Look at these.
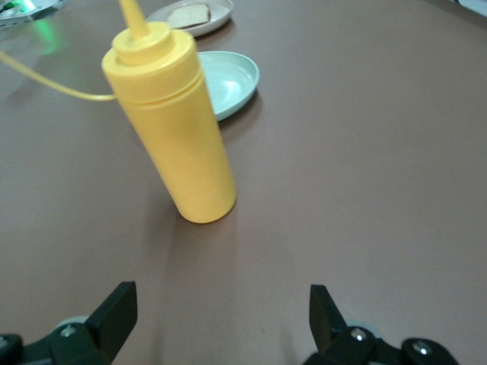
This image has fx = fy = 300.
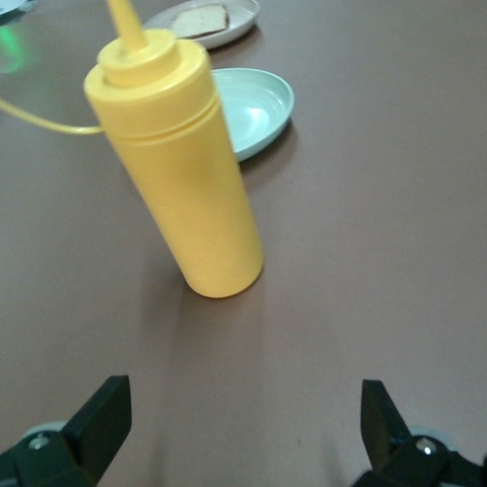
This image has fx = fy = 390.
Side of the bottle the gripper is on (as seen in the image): right
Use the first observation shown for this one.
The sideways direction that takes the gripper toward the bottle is left.
